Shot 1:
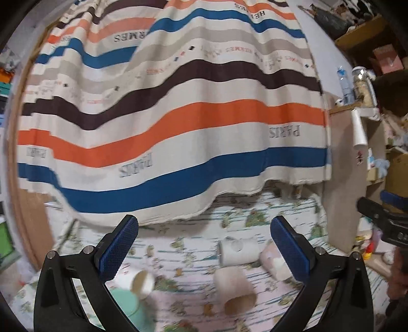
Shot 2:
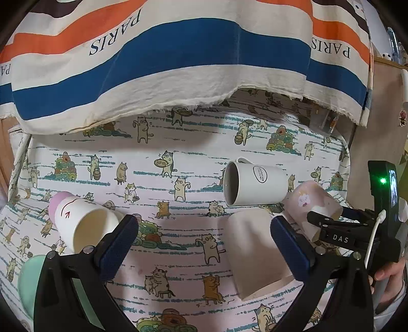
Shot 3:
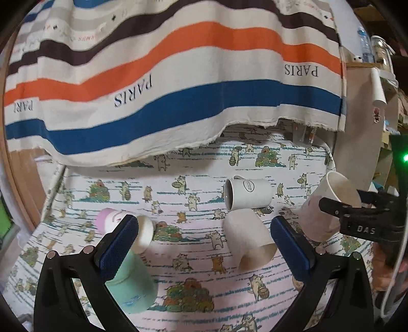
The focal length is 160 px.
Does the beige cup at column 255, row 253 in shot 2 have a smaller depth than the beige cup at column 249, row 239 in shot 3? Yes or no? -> yes
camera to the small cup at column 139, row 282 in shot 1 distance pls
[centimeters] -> 28.2 centimetres
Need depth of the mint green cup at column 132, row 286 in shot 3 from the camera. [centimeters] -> 13.2 centimetres
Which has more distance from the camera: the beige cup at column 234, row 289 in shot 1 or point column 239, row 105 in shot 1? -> point column 239, row 105 in shot 1
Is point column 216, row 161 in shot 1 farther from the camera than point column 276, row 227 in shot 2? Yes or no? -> yes
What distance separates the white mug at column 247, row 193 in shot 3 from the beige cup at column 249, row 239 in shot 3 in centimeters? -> 14.8 centimetres
